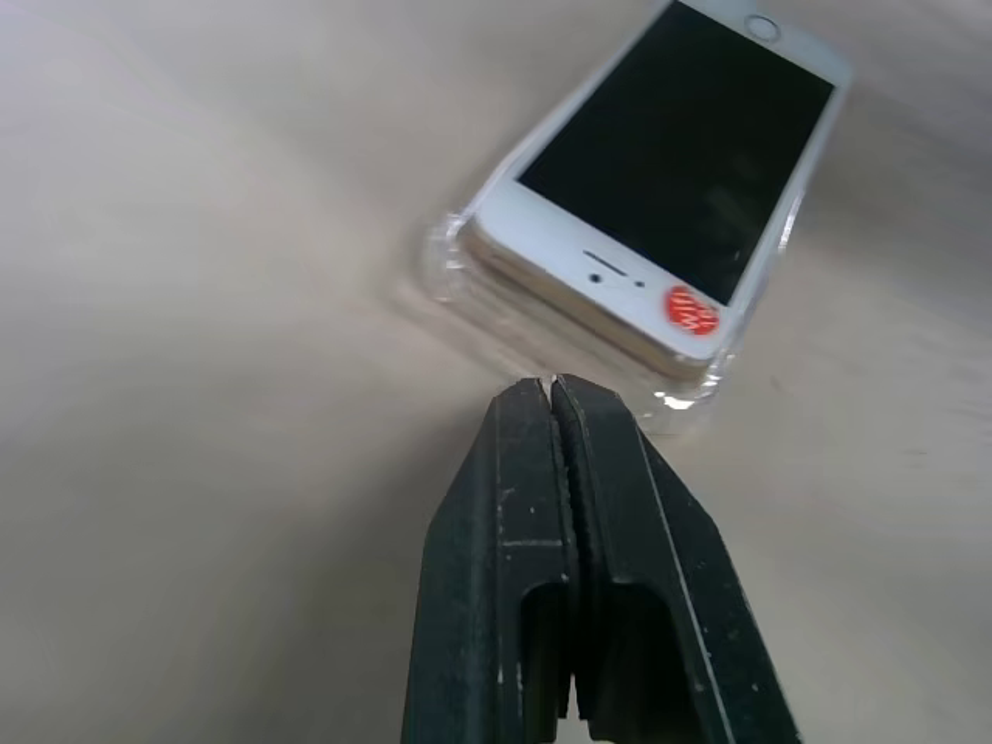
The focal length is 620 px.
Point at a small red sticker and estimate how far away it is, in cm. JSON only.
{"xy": [692, 309], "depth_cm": 11.4}
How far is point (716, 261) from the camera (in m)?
0.121
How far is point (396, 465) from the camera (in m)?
0.098
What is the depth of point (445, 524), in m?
0.065
